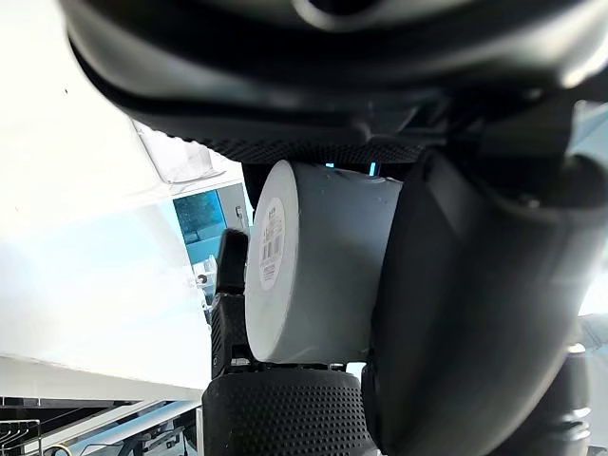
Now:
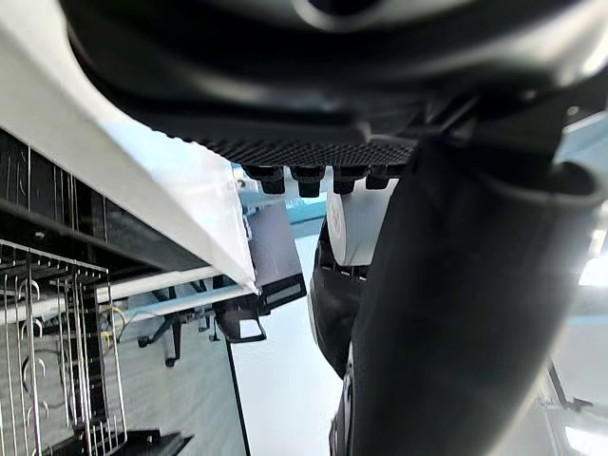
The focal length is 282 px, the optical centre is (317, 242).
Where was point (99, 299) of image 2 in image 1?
[27, 453]
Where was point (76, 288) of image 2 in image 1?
[3, 443]
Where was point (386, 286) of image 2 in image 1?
on the gripper
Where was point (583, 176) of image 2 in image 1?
on the gripper
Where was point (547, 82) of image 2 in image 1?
on the gripper
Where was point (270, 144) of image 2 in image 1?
on the gripper
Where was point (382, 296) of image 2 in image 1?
on the gripper
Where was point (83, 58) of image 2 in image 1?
on the gripper
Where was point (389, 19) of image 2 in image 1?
on the gripper
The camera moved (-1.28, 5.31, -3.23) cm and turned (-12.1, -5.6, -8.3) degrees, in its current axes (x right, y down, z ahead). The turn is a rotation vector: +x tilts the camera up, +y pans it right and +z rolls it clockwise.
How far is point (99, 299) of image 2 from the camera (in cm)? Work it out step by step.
In image 1: (27, 453)
Lens distortion: too large to triangulate
Depth by eye ≈ 55.3 cm
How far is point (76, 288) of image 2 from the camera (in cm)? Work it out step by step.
In image 1: (3, 443)
Lens distortion: too large to triangulate
Depth by eye ≈ 51.6 cm
